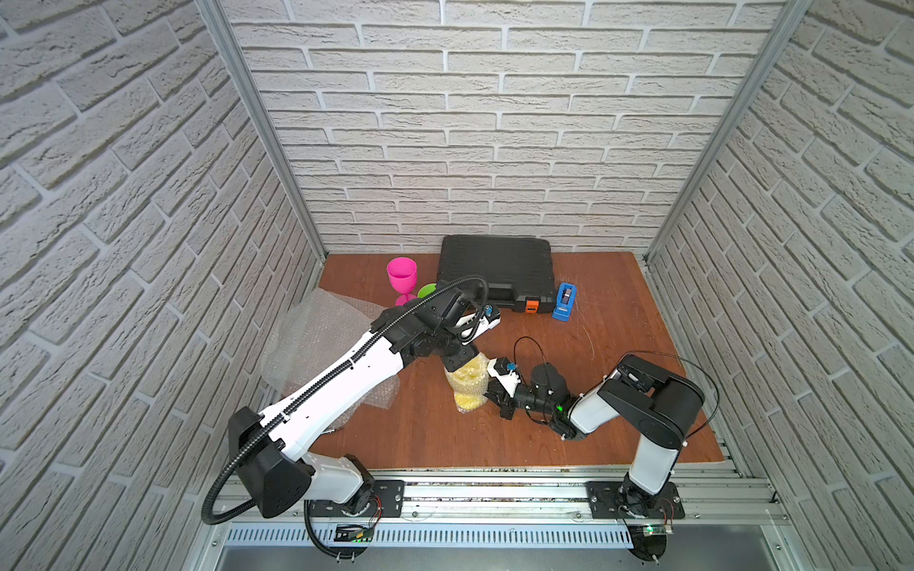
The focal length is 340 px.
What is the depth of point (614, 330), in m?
1.04
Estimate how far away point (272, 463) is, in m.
0.38
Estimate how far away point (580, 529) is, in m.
0.72
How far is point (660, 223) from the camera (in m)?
1.16
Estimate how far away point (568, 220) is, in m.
1.16
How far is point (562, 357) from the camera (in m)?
0.98
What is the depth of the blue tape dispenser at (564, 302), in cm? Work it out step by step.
Edges: (560, 321), (568, 283)
True size ≈ 12.4 cm
Size in the image = sqrt((568 - 560)^2 + (321 - 283)^2) = 39 px
Depth = focal length * true size / size in the image = 340 * 12.4 / 39 = 108.1 cm
